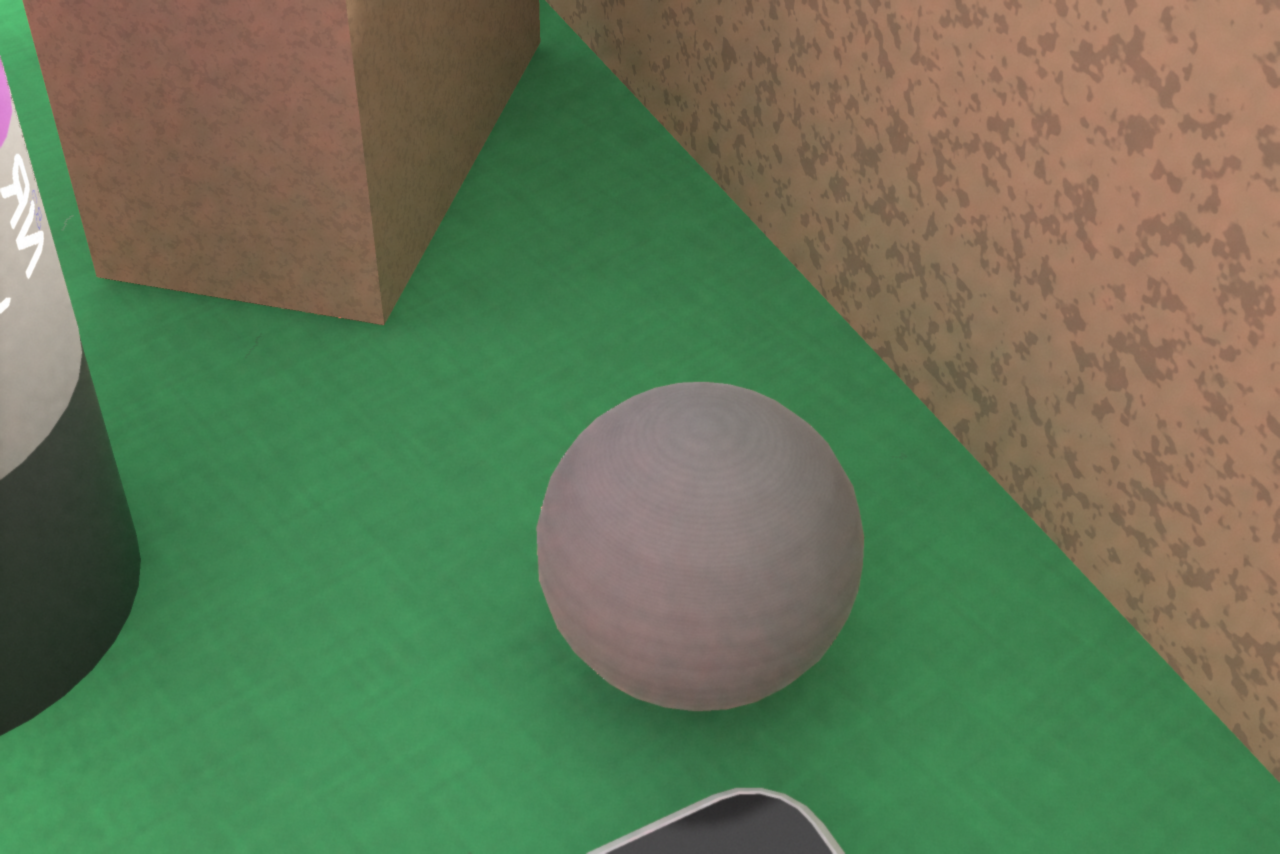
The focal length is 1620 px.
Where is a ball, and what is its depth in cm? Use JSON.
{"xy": [700, 546], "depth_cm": 19.1}
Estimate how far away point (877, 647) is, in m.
0.228
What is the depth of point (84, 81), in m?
0.256
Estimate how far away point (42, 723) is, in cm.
21.6
